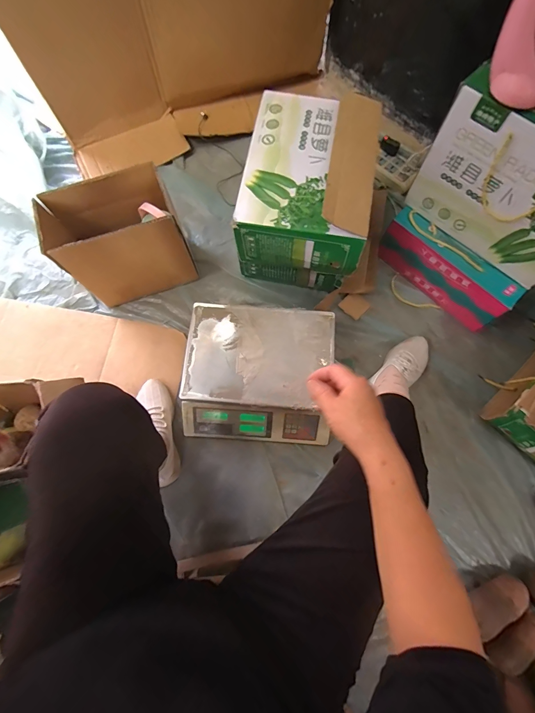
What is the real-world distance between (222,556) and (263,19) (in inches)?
57.04

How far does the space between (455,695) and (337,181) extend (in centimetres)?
68.8

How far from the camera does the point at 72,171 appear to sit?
1.034 m

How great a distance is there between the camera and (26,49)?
788 mm

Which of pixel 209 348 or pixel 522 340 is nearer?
pixel 209 348

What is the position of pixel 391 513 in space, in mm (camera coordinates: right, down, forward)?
(117, 148, 306)

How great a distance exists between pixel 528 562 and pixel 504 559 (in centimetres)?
4.1

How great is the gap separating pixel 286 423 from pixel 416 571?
46.4 cm

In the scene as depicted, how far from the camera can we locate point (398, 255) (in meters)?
0.886

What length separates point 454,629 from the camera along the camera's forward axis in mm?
255

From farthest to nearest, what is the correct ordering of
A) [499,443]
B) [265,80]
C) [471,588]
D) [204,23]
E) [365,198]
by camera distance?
[265,80], [204,23], [499,443], [471,588], [365,198]

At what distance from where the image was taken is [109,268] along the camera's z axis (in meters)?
0.750

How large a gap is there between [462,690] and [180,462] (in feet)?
2.042

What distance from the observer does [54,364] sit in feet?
2.739

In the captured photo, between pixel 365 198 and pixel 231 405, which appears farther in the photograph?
pixel 231 405

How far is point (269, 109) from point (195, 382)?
613 millimetres

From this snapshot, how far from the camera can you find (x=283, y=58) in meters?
1.031

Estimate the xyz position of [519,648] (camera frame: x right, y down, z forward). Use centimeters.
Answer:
(47.2, 54.8, 60.7)

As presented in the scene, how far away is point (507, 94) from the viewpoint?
0.530 m

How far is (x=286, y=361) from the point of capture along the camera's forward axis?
72.4cm

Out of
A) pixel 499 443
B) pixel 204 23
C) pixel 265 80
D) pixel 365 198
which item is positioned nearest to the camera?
pixel 365 198

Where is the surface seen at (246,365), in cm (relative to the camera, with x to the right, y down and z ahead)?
(-4.6, 2.0, 71.9)

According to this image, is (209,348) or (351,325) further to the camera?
(351,325)
